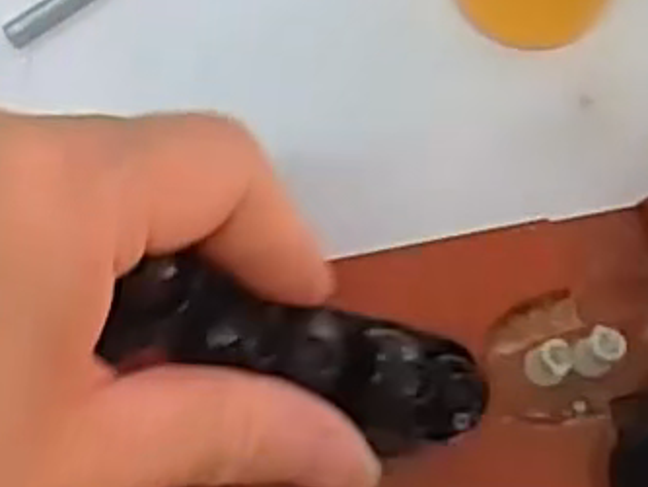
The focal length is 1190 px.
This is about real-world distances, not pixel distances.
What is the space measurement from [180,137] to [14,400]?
4.4 cm

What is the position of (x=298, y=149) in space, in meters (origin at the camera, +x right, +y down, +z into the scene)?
(-0.006, -0.022, 0.276)

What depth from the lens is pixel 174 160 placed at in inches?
6.69

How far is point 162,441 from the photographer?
0.186 m

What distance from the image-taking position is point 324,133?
0.279 m

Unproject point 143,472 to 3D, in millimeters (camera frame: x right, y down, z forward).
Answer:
(-28, 35, 185)

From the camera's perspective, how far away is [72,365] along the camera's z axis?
0.539 feet

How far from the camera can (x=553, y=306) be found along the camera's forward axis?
25.3 cm

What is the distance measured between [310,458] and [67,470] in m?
0.048

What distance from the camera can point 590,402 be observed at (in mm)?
247

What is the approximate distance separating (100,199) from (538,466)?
11.8cm

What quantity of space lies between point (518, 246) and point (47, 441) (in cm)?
12.1

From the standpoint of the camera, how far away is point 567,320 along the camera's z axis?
0.829ft

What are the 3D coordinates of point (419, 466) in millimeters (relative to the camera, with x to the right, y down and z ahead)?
(17, 43, 238)

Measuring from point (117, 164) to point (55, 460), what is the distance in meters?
0.043

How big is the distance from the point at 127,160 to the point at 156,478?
0.053 metres

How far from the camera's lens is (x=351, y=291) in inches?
9.62

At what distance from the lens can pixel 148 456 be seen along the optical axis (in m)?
0.184
